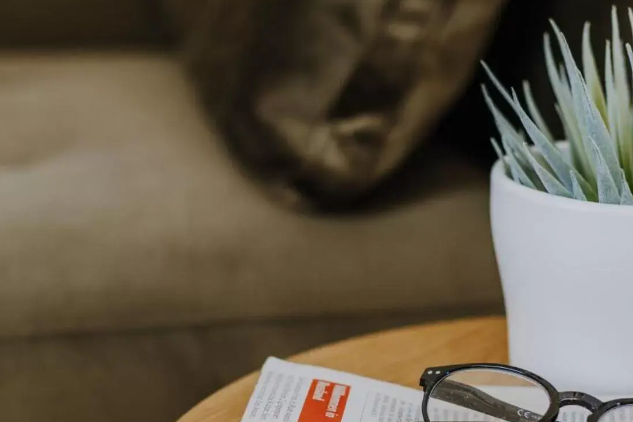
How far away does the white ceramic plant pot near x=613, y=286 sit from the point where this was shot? 68.3 centimeters
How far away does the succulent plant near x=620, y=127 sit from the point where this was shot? 71.7 centimeters
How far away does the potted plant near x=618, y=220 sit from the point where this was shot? 66.7 centimeters
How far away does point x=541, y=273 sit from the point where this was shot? 69.7 centimeters
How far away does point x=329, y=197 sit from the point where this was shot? 92.3 centimeters
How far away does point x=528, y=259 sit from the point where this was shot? 70.0 centimeters
